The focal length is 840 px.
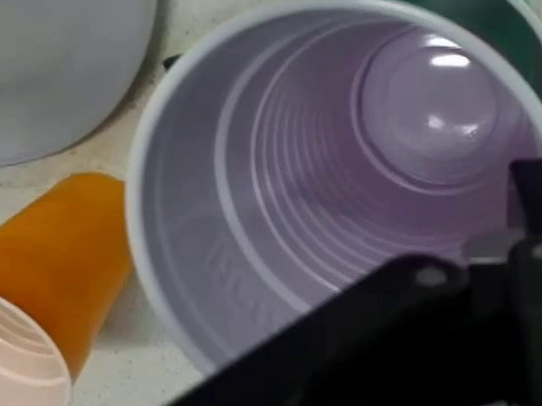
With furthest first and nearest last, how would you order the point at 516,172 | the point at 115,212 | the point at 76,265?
the point at 115,212 → the point at 76,265 → the point at 516,172

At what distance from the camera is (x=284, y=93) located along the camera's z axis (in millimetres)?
216

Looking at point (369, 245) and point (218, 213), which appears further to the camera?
point (369, 245)

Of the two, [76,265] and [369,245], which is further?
[76,265]

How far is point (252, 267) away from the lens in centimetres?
21.0

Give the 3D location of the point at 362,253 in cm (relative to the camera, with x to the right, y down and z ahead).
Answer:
(2.6, 1.4, 23.5)

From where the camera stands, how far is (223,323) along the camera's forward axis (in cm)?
19.7

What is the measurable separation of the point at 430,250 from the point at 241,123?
67mm

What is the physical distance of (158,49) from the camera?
0.42m

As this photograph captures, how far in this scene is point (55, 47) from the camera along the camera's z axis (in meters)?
0.44

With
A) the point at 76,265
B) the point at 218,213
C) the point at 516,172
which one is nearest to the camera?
the point at 516,172

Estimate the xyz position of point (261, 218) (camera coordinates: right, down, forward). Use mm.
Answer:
(-2, 4, 217)

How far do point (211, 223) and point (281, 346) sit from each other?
0.10m

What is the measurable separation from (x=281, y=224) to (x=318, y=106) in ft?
0.12

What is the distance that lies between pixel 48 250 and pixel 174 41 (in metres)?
0.12

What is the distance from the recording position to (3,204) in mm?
517

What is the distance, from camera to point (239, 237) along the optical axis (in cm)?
21.0

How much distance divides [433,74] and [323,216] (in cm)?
6.0

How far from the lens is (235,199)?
0.21m

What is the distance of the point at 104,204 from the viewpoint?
18.13 inches

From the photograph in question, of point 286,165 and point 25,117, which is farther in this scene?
point 25,117

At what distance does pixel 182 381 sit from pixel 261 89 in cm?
36.8

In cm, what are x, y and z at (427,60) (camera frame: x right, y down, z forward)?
(4.8, -4.4, 25.3)
